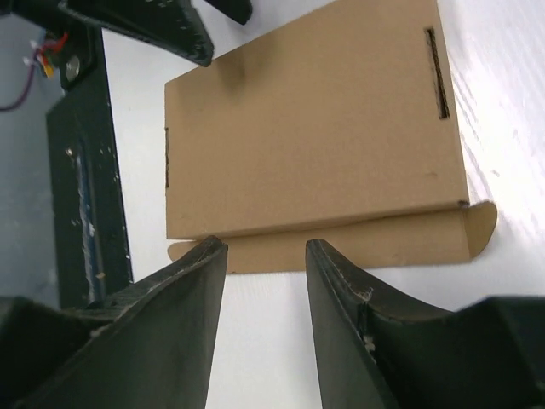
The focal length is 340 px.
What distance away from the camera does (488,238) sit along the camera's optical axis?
166 mm

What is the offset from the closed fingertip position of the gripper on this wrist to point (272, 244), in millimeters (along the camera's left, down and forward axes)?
(-4, 12, 87)

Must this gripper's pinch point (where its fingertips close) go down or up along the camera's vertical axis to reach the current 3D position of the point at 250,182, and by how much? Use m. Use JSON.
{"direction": "up", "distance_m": 0.031}

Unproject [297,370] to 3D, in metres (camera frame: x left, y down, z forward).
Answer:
(-0.018, 0.111, 0.219)

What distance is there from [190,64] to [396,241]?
0.239 meters

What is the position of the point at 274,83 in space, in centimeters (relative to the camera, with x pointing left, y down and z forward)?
(-0.3, -7.6, 21.4)

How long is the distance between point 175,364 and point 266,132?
16.3cm

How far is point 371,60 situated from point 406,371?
167mm

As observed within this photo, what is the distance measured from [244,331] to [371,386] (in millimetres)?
190

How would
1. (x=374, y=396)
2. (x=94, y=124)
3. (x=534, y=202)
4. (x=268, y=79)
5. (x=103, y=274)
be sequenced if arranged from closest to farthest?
(x=374, y=396) → (x=534, y=202) → (x=268, y=79) → (x=103, y=274) → (x=94, y=124)

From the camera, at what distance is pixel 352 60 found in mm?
187

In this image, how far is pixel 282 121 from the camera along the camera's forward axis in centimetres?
20.8

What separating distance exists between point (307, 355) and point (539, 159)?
170 millimetres

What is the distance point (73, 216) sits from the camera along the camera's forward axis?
0.385 metres

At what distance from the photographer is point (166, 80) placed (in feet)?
1.061

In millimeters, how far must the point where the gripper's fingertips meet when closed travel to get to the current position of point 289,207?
54

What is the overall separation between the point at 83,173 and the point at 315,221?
0.314 metres

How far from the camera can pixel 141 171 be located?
330 millimetres

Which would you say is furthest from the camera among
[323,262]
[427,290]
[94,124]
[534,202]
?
[94,124]

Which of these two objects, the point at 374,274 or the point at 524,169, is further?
the point at 374,274

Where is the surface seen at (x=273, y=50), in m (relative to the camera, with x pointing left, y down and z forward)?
(-0.002, -0.099, 0.218)

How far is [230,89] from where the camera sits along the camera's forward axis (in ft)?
0.770

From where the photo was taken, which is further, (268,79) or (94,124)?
(94,124)

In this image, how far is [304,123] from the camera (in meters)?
0.199

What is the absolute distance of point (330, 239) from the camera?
214mm

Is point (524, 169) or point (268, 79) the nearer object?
point (524, 169)

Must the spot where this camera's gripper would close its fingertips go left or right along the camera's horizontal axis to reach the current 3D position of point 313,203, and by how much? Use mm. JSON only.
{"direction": "right", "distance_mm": 27}
